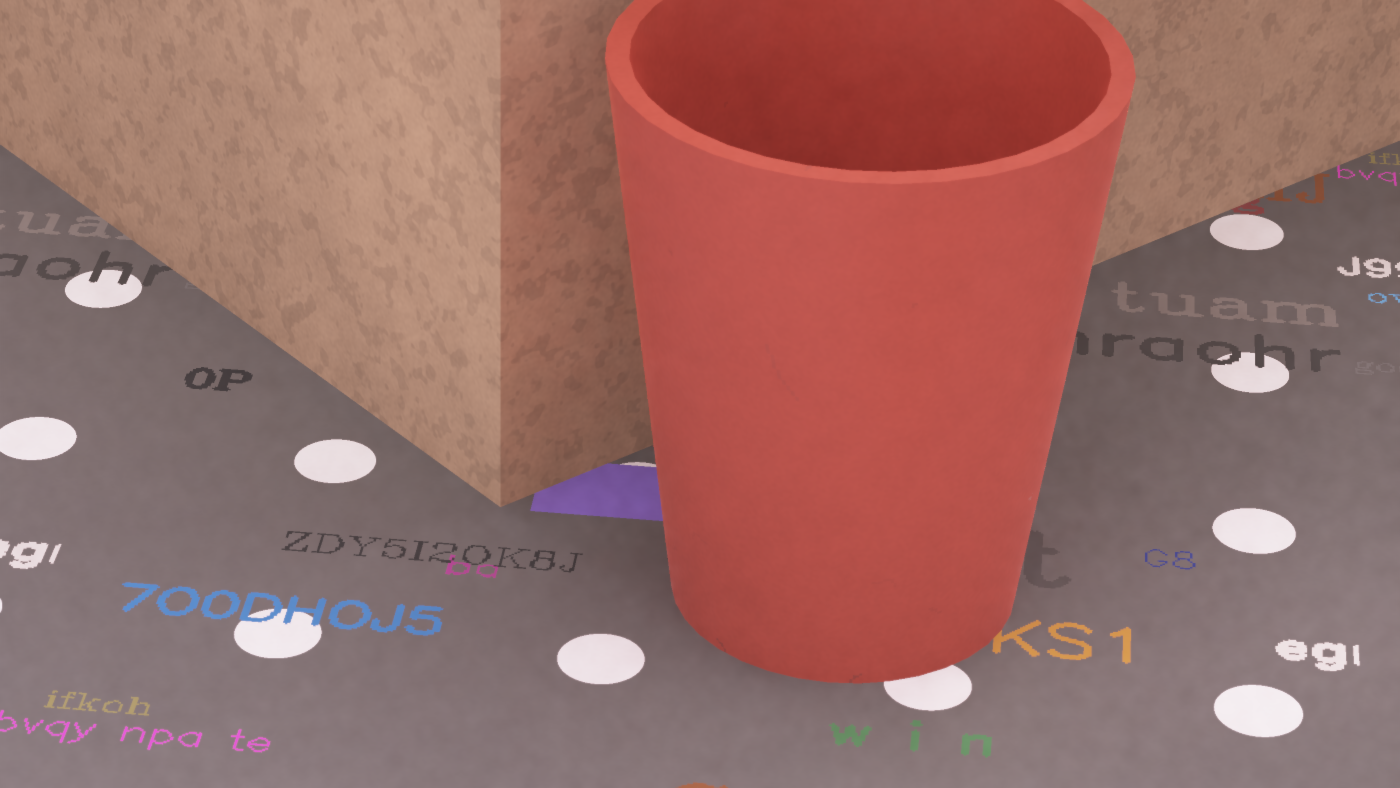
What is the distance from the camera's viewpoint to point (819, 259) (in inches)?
19.33

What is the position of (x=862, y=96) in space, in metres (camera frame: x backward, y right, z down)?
(-0.544, 0.021, -0.039)

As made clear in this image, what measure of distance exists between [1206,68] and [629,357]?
0.112 meters

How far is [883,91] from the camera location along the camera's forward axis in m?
0.544

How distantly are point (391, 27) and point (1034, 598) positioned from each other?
11.5 centimetres

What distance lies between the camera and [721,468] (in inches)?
20.40

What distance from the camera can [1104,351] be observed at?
0.606 metres

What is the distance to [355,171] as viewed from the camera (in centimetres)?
56.8

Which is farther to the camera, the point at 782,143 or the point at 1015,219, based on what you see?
the point at 782,143

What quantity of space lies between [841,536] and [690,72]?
0.064m

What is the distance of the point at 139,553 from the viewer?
0.554m

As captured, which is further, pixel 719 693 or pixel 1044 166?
pixel 719 693

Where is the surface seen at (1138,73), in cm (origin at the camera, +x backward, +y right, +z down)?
(-61.5, 6.5, -4.8)

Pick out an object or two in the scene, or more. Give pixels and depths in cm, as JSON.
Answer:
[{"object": "cup", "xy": [858, 305], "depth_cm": 49.4}]

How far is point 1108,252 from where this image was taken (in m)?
0.629

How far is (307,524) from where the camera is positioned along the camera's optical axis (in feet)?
1.841

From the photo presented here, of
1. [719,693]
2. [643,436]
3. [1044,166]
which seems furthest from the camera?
[643,436]
